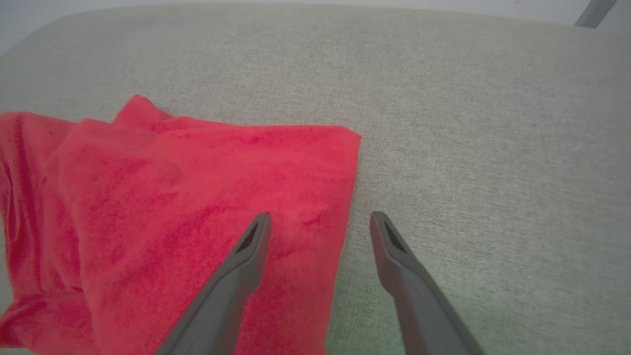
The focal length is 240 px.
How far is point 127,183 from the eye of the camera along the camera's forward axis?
0.464 ft

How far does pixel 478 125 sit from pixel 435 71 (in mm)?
66

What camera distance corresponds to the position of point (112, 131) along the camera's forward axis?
0.16 m

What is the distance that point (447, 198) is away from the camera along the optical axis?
0.499 feet

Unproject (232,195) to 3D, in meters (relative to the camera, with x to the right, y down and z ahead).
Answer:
(-0.047, 0.011, 0.140)

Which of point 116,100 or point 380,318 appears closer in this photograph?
point 380,318

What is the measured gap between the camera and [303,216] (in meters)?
0.13

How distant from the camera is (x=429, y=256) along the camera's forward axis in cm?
13.9

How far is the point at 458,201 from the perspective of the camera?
0.15 meters

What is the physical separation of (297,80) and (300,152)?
0.10 m

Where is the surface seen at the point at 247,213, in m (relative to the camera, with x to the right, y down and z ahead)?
(-0.037, 0.021, 0.133)

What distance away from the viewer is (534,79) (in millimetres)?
199

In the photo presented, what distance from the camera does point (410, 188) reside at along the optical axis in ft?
0.52

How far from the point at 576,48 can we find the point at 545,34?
3.1 centimetres

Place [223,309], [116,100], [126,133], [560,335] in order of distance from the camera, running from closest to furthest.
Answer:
[223,309] < [560,335] < [126,133] < [116,100]

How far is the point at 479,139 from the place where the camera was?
0.559 feet

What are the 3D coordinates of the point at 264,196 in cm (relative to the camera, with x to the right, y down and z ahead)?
(-2.9, 1.2, 14.0)

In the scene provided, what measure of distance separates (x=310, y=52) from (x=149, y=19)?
0.925 ft

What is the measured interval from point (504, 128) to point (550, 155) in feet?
0.11

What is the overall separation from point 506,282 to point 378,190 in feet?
0.28

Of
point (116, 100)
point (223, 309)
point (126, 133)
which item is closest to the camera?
point (223, 309)

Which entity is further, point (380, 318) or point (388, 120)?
point (388, 120)
